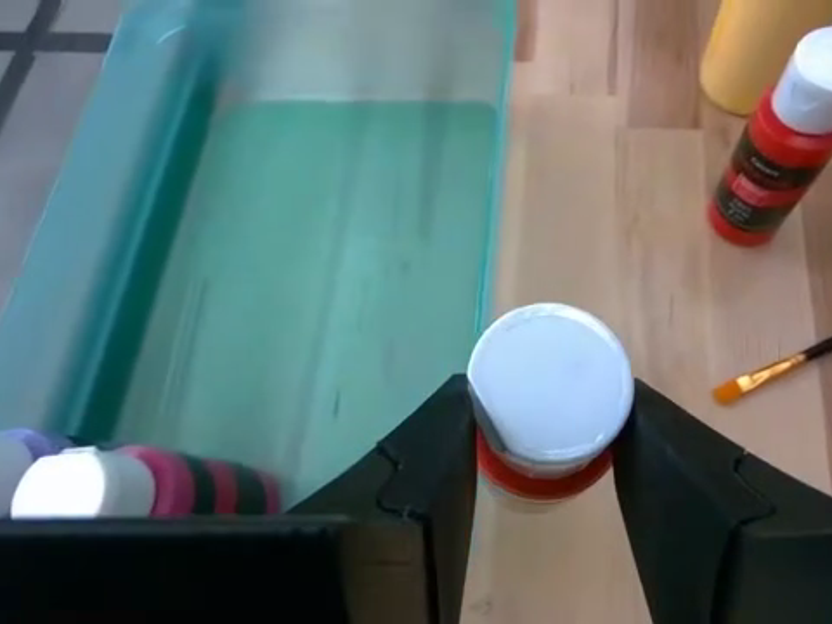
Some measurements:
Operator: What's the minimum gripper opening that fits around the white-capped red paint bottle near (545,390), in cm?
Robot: 2.6 cm.
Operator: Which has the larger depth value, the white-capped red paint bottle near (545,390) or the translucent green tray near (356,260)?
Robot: The translucent green tray.
